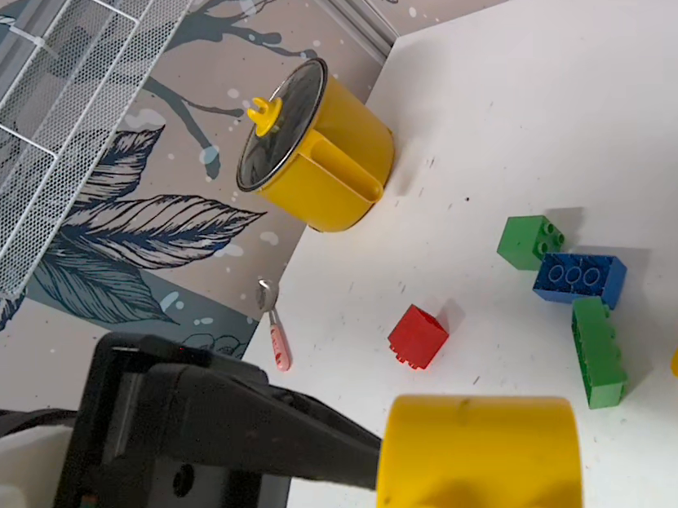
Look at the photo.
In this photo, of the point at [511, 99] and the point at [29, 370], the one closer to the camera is the point at [511, 99].
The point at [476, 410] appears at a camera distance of 0.089 m.
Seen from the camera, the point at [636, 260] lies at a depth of 0.361 m.
